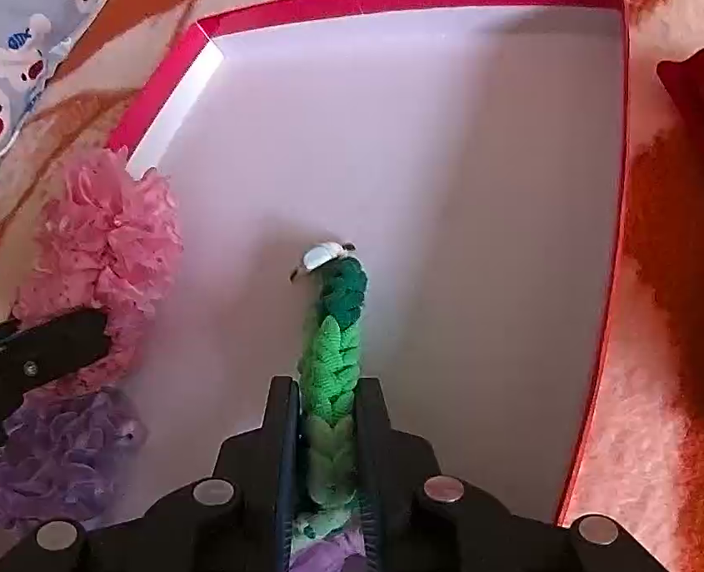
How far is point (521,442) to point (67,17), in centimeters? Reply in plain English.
The real-world distance between point (521,442) and point (67,17) is approximately 45.3 centimeters.
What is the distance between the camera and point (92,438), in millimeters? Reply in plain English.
Point (92,438) is at a depth of 154 millimeters.
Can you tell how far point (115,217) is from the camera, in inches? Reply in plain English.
From the lens, point (115,217) is about 6.3 inches away.
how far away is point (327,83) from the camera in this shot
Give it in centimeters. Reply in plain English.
The depth of point (327,83) is 21.0 centimeters.
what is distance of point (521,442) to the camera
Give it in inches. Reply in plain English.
Point (521,442) is at a depth of 4.8 inches.
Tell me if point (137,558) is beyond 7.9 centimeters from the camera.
Nope
